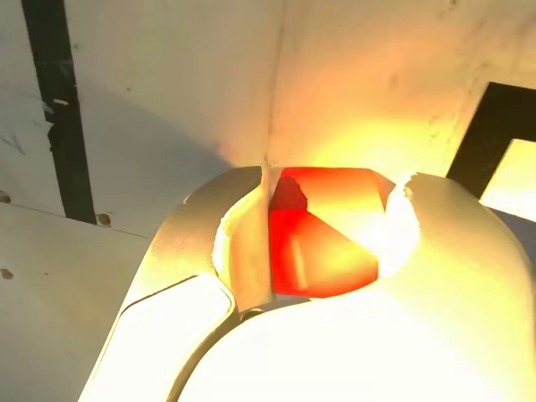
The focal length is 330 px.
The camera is 14 cm above the tabletop.
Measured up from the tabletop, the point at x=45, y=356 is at 0 cm.
